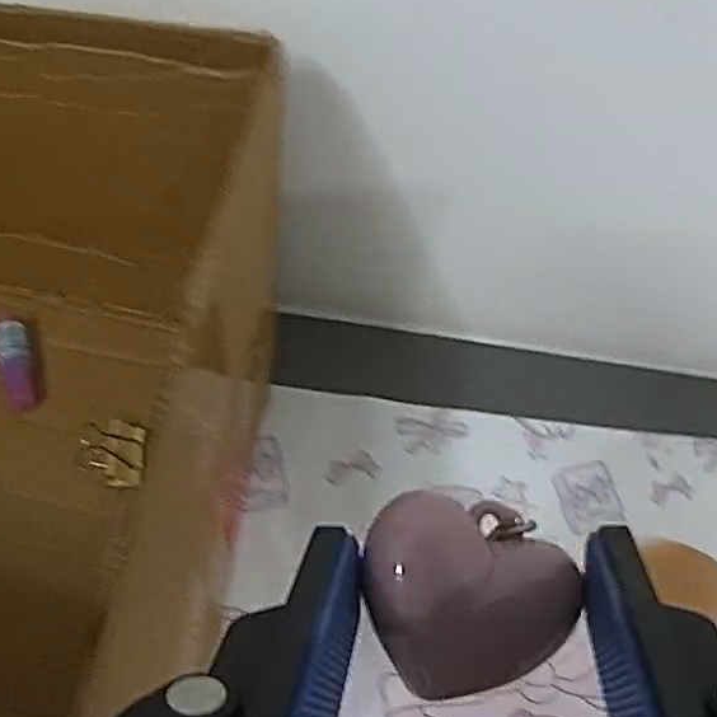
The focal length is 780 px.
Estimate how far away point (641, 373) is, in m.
0.486
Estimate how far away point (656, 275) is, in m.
0.415
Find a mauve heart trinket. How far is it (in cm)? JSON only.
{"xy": [471, 603], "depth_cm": 11.7}
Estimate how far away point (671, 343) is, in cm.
46.9
